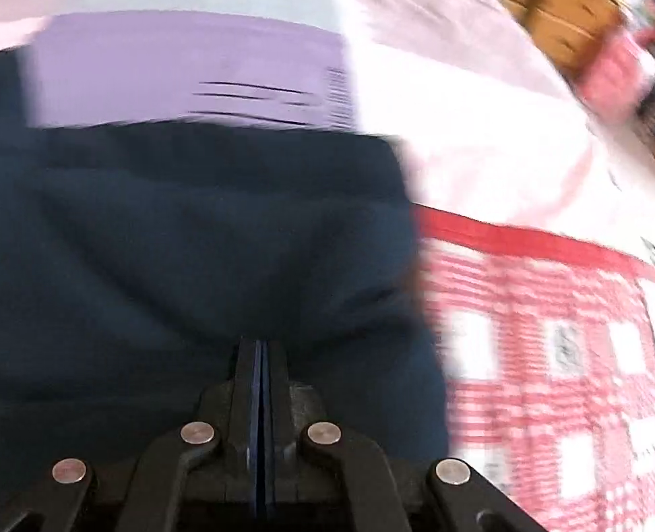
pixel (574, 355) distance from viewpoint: 9 in
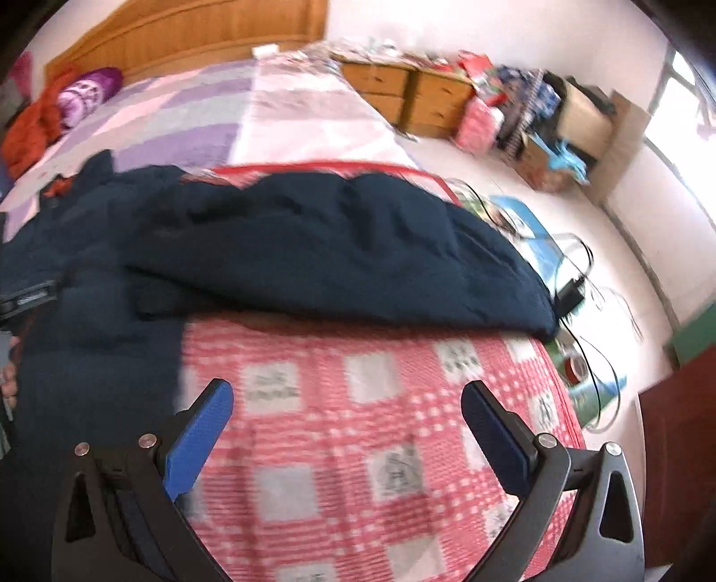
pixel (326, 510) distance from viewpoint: 6 in
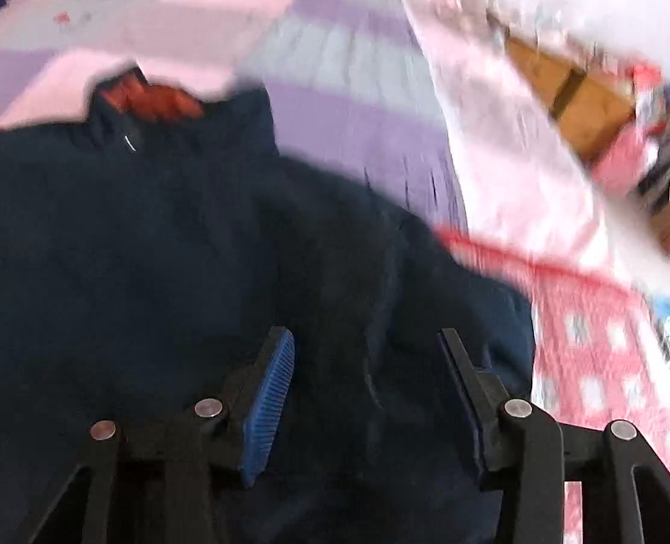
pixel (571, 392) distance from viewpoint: 11 in
